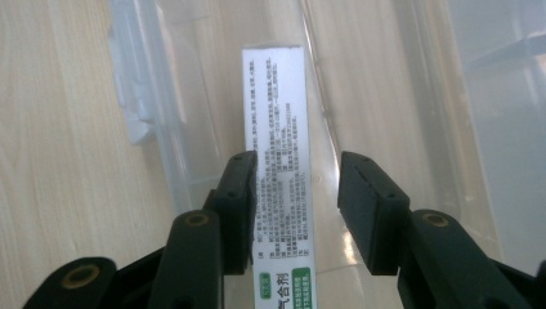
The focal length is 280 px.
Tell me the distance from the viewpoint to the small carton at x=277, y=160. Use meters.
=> about 0.121 m
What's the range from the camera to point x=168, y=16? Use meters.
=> about 0.217 m
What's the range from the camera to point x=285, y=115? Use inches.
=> about 4.7 in
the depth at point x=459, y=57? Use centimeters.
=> about 22.2 cm
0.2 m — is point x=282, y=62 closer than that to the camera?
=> yes
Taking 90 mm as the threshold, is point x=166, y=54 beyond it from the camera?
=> yes
